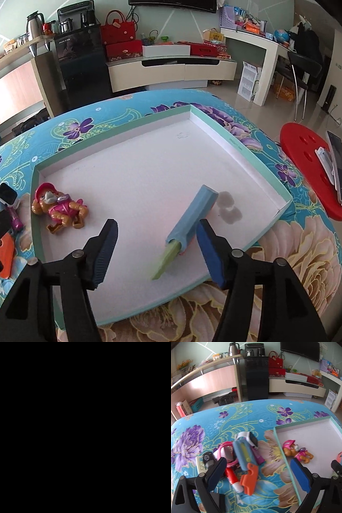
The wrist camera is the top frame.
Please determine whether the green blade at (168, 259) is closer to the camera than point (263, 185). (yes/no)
yes
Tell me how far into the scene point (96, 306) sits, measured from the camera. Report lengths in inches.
~4.2 inches
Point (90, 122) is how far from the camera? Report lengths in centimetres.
~29.1 centimetres
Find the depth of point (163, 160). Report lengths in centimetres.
~23.1 centimetres
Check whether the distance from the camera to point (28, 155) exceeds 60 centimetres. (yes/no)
no
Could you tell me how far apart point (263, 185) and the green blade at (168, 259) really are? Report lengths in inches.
~6.5 inches
